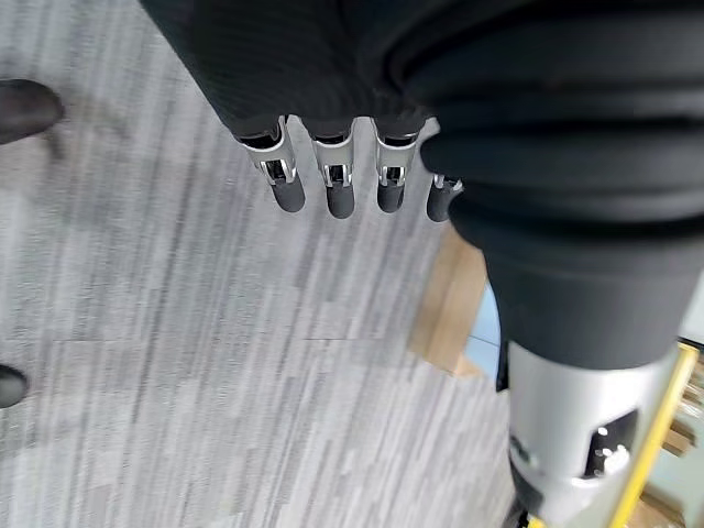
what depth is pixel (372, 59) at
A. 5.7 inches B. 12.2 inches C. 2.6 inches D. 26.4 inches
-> C
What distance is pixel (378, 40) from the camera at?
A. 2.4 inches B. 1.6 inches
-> A
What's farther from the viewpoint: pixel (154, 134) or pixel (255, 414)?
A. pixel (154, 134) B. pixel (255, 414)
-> B
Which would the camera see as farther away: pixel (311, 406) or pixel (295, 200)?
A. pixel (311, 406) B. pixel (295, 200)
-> A
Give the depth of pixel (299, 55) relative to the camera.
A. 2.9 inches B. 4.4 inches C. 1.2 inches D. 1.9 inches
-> A
